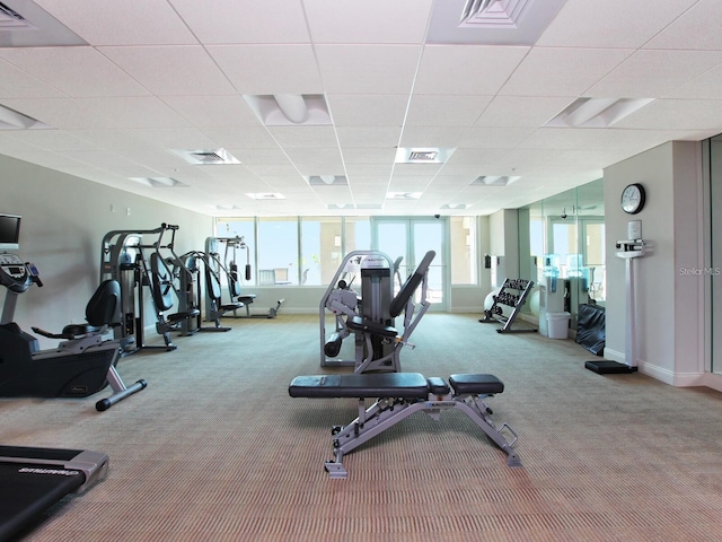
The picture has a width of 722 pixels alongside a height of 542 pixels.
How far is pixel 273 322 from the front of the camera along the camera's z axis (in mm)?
7312

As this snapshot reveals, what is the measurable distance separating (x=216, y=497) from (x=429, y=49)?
267 cm

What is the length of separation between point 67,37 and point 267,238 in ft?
22.5

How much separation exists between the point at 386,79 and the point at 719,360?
3992 millimetres

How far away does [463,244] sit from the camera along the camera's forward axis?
8633 millimetres

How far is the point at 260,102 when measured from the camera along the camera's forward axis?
278 centimetres

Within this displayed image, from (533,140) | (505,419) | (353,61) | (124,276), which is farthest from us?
(124,276)

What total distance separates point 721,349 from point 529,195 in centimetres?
344

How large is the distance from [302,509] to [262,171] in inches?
145

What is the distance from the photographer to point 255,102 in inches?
106

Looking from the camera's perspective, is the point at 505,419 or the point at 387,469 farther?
the point at 505,419

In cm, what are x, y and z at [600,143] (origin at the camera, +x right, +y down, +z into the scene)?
(232, -123, 340)

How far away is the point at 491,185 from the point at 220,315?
514 cm

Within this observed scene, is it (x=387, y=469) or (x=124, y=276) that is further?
(x=124, y=276)

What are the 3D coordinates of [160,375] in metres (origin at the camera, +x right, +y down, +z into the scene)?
(-2.21, 1.15, 3.88)

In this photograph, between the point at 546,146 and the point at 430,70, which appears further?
the point at 546,146

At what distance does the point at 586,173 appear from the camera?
455cm

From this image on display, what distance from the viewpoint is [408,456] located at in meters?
2.21

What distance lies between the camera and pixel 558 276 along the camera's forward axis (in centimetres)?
590

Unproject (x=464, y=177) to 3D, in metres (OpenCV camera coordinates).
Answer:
(1.40, -1.26, 4.74)

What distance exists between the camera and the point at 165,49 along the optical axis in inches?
75.0

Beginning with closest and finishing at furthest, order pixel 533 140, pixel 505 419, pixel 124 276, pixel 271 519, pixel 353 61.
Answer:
pixel 271 519 → pixel 353 61 → pixel 505 419 → pixel 533 140 → pixel 124 276

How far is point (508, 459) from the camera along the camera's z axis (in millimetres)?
2107
